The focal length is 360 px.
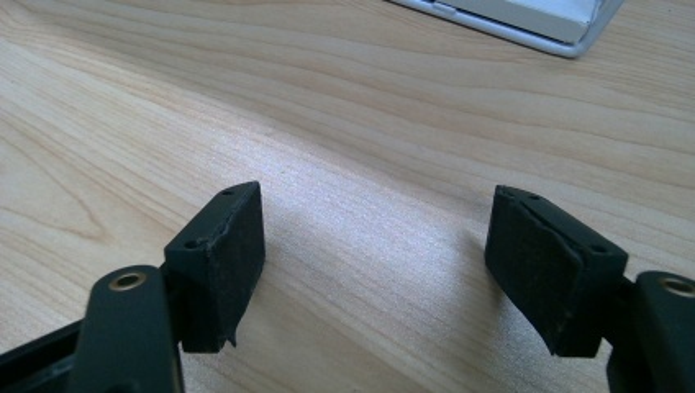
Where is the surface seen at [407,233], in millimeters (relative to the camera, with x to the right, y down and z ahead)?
(19, 11, 110)

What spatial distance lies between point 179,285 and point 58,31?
156 mm

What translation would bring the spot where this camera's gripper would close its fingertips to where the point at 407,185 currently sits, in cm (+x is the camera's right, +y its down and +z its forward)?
(1.1, -1.0, 0.6)

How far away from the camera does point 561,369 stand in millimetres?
92

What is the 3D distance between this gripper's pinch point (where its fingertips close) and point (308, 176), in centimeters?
2.6

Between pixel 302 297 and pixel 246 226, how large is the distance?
31 mm

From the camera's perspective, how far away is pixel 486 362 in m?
0.092

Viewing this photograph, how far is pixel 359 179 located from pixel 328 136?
2.1 cm

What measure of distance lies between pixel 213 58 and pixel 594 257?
14.6 cm

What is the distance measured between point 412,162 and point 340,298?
52 mm

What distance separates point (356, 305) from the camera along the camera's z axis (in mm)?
99

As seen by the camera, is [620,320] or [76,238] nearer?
[620,320]

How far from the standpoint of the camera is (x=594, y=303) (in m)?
0.064

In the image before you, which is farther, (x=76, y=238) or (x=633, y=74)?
(x=633, y=74)

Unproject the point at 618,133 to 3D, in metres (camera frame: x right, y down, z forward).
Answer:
(0.099, -0.023, 0.129)

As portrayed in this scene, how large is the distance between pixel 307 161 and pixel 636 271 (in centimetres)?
10.6

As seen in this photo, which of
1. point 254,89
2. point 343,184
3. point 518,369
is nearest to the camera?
point 518,369

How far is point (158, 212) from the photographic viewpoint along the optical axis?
0.371ft

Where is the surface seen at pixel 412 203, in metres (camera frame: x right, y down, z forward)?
(0.021, 0.002, 0.115)

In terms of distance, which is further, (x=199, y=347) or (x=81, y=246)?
(x=81, y=246)

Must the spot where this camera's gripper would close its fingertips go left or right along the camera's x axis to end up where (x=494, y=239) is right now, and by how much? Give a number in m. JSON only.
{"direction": "right", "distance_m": 0.028}

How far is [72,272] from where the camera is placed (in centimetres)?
10.4

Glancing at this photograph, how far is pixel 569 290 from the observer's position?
0.065 m

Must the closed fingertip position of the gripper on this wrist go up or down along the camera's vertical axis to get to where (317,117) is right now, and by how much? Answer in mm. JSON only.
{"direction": "up", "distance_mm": 36}

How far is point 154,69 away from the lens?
0.143m

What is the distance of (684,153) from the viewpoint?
12.5 centimetres

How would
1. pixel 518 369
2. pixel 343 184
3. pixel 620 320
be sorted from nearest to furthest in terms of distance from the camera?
pixel 620 320 < pixel 518 369 < pixel 343 184
